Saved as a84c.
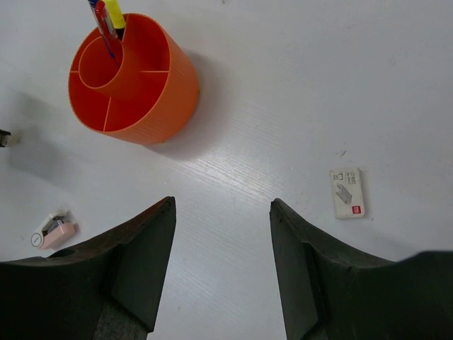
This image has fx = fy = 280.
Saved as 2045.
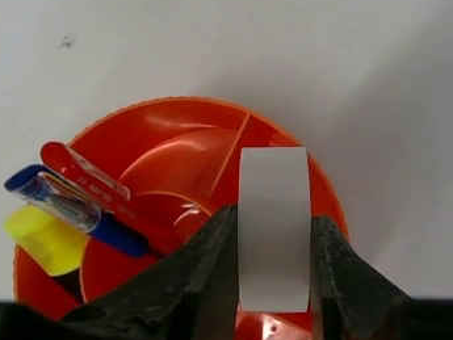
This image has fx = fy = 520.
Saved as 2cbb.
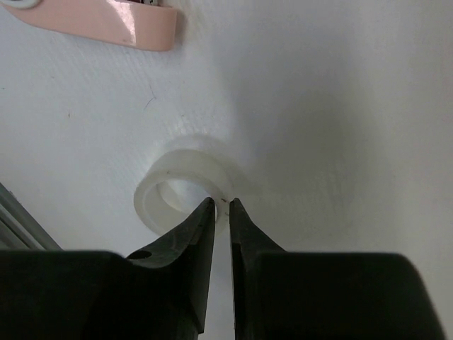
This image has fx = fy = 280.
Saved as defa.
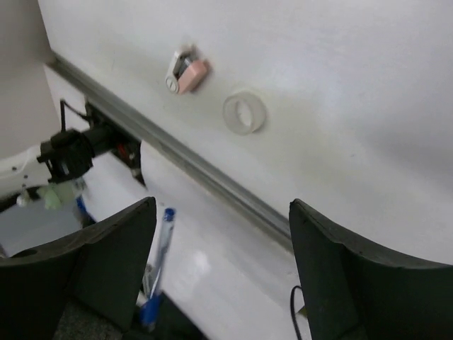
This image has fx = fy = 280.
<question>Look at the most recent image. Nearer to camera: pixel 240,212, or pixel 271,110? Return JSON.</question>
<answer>{"result": "pixel 271,110"}</answer>
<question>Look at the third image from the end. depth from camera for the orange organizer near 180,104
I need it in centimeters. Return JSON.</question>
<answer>{"result_cm": 23.8}</answer>
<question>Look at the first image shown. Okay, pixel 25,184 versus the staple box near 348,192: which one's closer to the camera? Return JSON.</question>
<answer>{"result": "staple box near 348,192"}</answer>
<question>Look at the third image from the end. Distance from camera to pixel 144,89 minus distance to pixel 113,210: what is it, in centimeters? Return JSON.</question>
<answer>{"result_cm": 14.5}</answer>
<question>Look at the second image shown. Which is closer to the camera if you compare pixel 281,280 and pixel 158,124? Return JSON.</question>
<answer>{"result": "pixel 281,280"}</answer>
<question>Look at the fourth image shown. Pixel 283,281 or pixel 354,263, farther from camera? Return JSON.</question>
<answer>{"result": "pixel 283,281"}</answer>
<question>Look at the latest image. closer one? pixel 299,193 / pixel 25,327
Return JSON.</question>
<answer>{"result": "pixel 25,327"}</answer>
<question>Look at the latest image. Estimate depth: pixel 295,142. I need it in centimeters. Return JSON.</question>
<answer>{"result_cm": 32.3}</answer>
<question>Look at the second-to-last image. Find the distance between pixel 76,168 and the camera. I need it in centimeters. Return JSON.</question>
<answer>{"result_cm": 16.3}</answer>
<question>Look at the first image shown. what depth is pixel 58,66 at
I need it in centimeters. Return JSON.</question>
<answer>{"result_cm": 49.2}</answer>
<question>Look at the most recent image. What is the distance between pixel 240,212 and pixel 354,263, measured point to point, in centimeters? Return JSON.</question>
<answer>{"result_cm": 38.2}</answer>
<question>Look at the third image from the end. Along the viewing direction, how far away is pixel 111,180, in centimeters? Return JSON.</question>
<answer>{"result_cm": 18.9}</answer>
